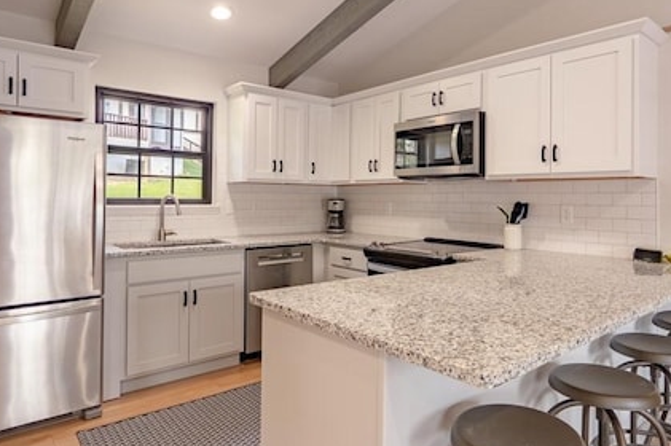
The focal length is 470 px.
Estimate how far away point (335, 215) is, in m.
4.68
